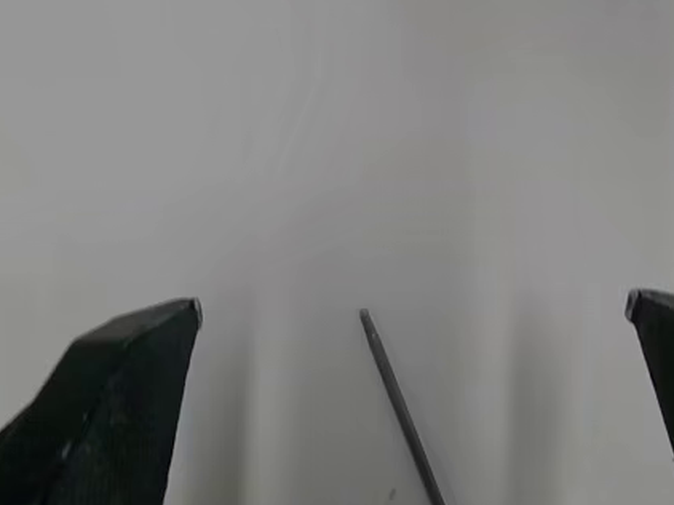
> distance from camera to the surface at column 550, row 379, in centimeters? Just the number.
17.7
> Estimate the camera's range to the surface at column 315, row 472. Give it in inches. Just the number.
6.5
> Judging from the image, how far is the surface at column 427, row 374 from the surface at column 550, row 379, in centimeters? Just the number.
3.6
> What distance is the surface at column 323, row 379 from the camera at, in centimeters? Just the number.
16.7
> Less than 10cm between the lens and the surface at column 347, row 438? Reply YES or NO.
NO
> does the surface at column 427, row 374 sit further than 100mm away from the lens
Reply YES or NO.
YES
